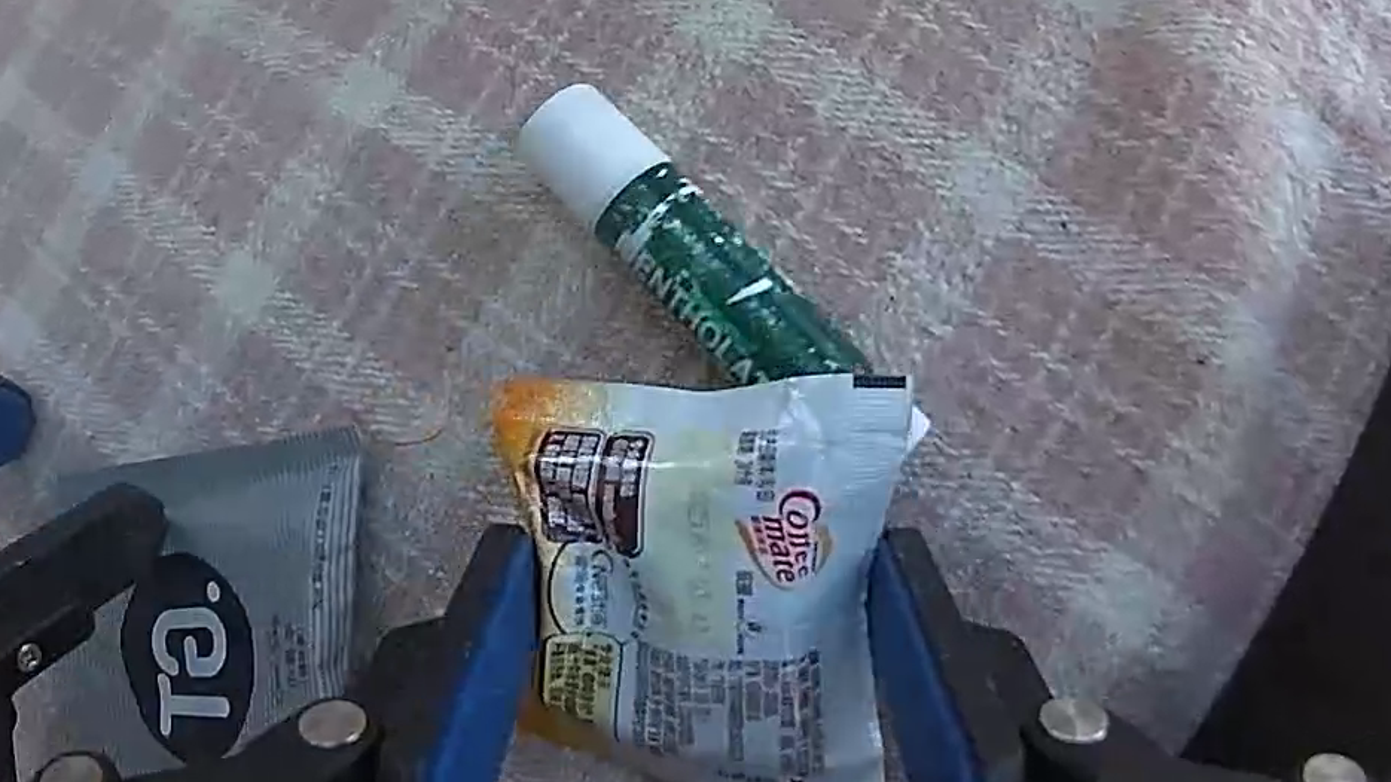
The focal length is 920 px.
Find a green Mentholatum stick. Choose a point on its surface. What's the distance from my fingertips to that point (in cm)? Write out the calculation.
Where the fingertips would meet: pixel (709, 562), depth ≈ 12.9 cm
Green Mentholatum stick: pixel (759, 329), depth ≈ 11.9 cm
Ahead = object depth - fingertip depth = 11.9 - 12.9 = -1.0 cm
Right of the fingertips ≈ 0.6 cm
Down from the fingertips ≈ -3.4 cm
Distance = sqrt(ahead^2 + right^2 + down^2) = sqrt((-1.0)^2 + 0.6^2 + (-3.4)^2) = 3.6 cm
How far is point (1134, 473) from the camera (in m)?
0.121
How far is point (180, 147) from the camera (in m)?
0.150
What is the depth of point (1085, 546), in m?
0.121
